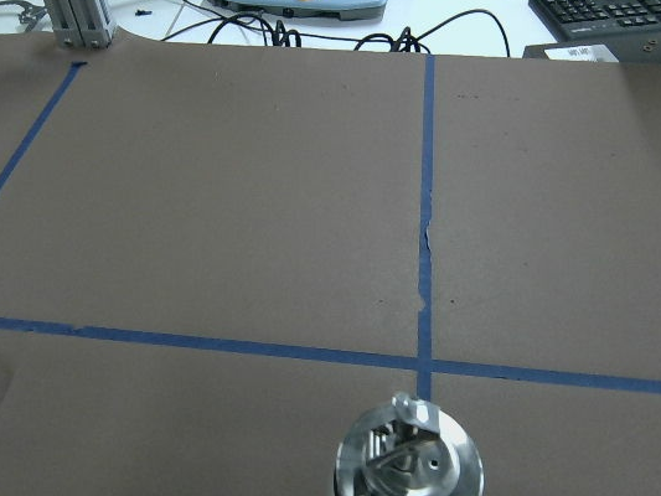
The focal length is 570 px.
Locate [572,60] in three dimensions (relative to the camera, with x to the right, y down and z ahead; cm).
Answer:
(27.1, -21.1, 65.6)

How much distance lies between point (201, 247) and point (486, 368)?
246 mm

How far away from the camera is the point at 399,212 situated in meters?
0.506

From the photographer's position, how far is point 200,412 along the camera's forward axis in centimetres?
38.6

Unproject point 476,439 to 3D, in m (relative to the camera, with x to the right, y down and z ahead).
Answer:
(0.095, 0.125, 0.375)

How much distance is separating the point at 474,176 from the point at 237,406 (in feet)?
0.985

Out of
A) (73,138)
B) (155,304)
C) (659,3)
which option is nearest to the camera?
(155,304)

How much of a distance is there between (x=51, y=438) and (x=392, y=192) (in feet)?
1.095

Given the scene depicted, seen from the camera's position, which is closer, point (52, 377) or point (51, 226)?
point (52, 377)

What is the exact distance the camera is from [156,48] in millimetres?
673

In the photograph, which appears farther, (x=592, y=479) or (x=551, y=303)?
(x=551, y=303)

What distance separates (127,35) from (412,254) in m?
0.456

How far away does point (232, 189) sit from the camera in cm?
52.4

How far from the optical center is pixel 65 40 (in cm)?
66.2

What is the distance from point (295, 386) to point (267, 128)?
0.287m

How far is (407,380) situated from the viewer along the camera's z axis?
0.402m

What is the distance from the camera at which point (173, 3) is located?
37.41 inches

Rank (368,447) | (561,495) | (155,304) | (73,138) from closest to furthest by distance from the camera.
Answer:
(368,447) → (561,495) → (155,304) → (73,138)

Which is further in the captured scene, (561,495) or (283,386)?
(283,386)

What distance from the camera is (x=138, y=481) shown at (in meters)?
0.356

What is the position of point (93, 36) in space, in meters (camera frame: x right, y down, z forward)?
(-0.272, -0.243, 0.655)

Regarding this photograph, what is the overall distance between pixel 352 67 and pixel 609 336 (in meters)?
0.393

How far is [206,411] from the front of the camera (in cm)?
38.7
